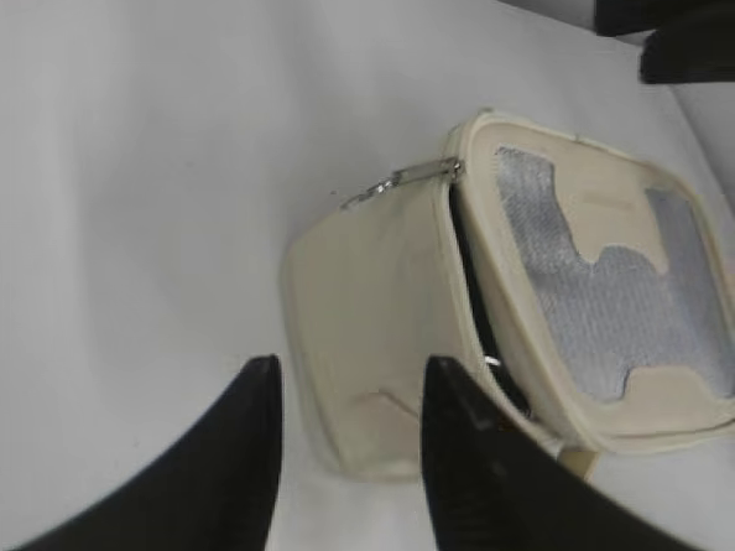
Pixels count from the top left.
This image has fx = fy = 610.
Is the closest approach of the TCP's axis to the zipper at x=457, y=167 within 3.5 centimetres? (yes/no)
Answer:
no
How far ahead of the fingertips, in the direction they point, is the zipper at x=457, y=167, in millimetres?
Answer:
144 millimetres
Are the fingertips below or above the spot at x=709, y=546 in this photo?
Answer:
above
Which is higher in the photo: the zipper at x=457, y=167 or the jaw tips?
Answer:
the zipper at x=457, y=167
